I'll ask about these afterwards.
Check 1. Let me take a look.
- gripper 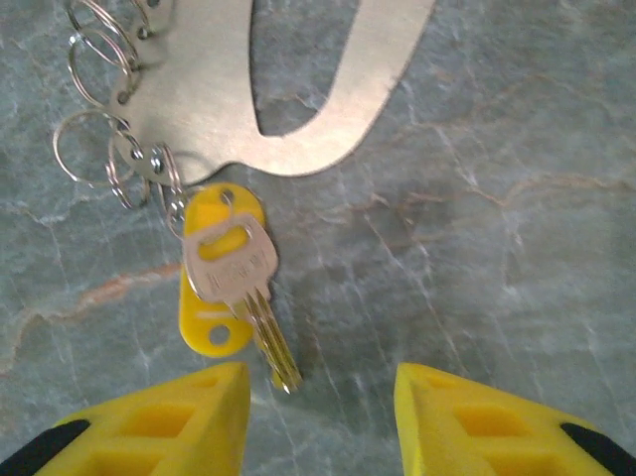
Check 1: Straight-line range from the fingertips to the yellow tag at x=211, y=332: 3.7 centimetres.
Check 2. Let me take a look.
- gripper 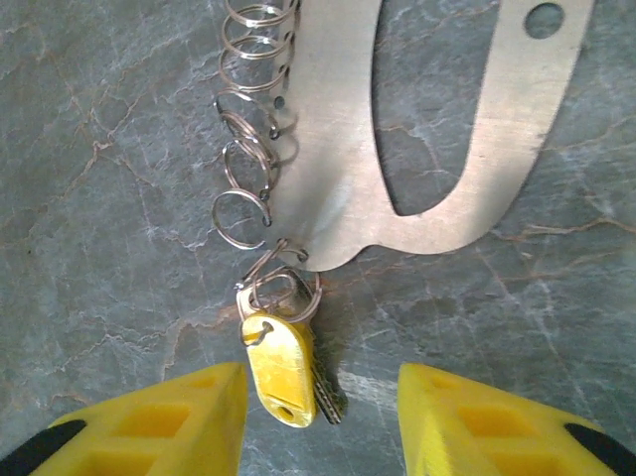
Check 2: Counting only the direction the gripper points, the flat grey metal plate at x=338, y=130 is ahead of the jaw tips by 5.3 centimetres.
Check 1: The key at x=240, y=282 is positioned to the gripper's left.
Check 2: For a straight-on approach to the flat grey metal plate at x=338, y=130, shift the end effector 0.5 centimetres to the right and 4.9 centimetres up.
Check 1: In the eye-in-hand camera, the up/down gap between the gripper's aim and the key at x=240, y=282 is 1.4 centimetres up.
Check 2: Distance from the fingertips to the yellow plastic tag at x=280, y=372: 3.2 centimetres.
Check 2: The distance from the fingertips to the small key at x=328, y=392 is 3.5 centimetres.
